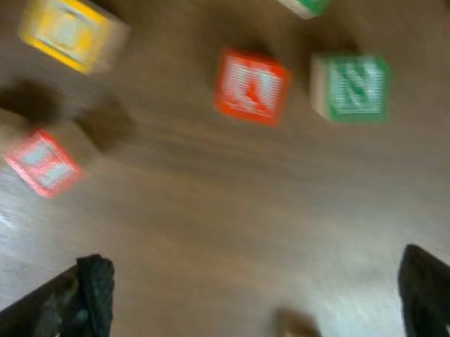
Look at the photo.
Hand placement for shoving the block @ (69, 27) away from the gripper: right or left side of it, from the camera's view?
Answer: right
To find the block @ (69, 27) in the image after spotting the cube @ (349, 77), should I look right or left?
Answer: left
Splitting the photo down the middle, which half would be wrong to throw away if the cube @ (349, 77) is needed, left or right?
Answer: right
